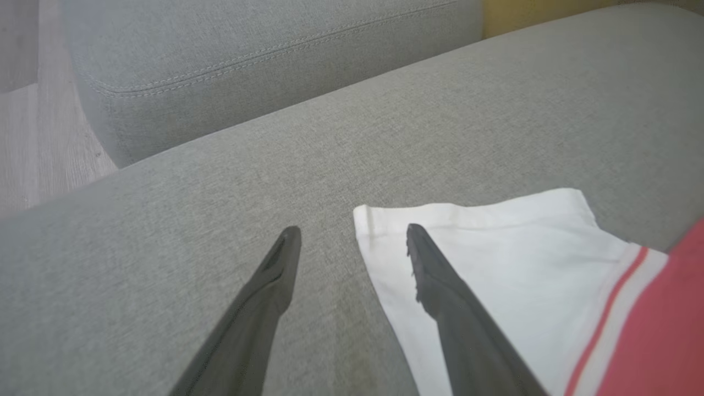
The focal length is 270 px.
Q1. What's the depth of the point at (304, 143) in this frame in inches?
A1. roughly 6.6 in

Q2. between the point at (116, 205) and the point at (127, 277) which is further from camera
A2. the point at (116, 205)

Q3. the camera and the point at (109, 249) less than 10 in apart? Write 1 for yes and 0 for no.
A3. 1

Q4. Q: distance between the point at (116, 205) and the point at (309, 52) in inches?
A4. roughly 9.5 in

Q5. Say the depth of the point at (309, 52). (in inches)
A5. roughly 11.6 in

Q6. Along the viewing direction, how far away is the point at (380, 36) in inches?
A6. roughly 12.4 in

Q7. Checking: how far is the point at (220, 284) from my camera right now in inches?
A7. roughly 4.9 in

